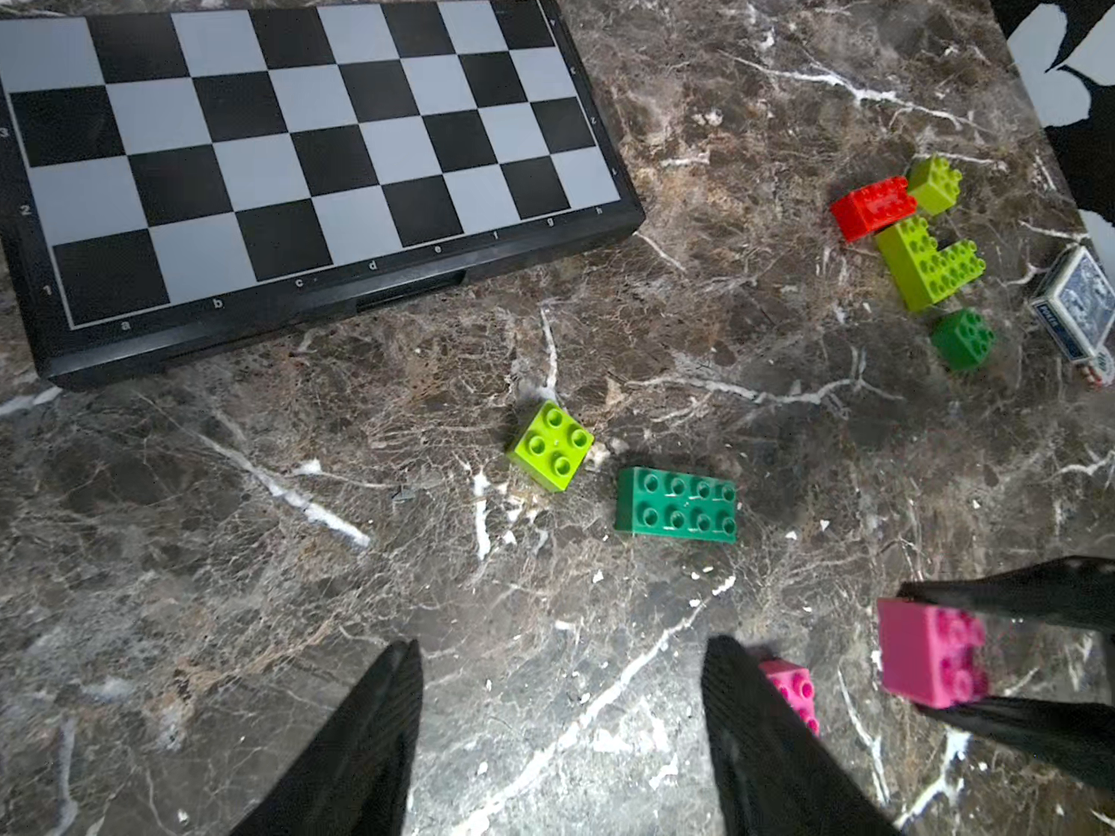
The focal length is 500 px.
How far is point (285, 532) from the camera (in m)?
0.22
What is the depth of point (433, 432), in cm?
25.2
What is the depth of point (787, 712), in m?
0.07
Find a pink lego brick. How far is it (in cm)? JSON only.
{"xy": [933, 638], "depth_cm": 18.1}
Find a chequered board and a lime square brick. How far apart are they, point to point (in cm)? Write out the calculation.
Chequered board: at (245, 148), depth ≈ 22.4 cm
Lime square brick: at (548, 453), depth ≈ 25.0 cm
Difference across the image ≈ 18.8 cm
Depth difference = 25.0 - 22.4 = 2.6 cm
Straight-line distance = √(difference across the image² + depth difference²) = √(18.8² + 2.6²) = 19.0 cm
